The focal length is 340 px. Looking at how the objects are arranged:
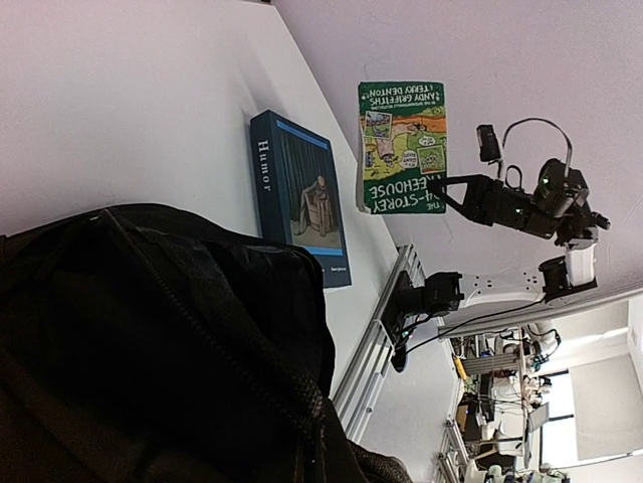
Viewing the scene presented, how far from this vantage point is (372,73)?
0.726 metres

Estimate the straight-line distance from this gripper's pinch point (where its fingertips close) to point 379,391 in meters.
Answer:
0.575

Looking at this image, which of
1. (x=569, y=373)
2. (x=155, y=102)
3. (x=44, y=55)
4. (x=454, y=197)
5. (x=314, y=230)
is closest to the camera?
(x=44, y=55)

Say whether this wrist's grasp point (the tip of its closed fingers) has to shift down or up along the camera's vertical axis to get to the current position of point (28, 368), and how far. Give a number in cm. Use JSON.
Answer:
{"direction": "down", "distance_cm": 3.8}

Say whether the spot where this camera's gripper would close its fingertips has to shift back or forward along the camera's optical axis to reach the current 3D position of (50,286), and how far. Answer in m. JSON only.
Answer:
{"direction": "forward", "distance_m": 0.095}

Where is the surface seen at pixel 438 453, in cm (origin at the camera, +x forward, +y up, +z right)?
(79.8, -62.2, 35.9)

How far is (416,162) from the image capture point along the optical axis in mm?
475

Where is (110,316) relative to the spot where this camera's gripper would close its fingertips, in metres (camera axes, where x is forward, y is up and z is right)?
(0.092, 0.001, -0.128)

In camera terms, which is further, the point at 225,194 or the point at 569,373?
the point at 569,373

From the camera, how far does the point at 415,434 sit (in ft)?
2.330

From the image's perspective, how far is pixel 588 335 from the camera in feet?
11.565

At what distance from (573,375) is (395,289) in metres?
5.031

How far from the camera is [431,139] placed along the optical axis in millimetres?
468

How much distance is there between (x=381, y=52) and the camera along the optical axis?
69.4 centimetres

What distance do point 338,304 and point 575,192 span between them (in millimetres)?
416

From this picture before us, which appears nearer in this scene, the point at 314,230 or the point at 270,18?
the point at 314,230

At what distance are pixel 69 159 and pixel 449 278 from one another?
2.239 ft

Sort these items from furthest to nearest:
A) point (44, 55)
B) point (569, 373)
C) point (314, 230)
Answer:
point (569, 373) → point (314, 230) → point (44, 55)

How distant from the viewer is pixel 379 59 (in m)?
0.704

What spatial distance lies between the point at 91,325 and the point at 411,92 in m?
0.477

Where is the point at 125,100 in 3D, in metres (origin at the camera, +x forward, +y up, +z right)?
(0.340, 0.159, -0.221)

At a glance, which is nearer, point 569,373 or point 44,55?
point 44,55

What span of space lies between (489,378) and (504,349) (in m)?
0.371

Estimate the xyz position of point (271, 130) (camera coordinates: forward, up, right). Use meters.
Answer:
(0.488, 0.155, -0.061)

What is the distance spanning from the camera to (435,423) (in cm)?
82.4

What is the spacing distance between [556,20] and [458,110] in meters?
0.316

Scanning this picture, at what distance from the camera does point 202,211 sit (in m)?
0.404
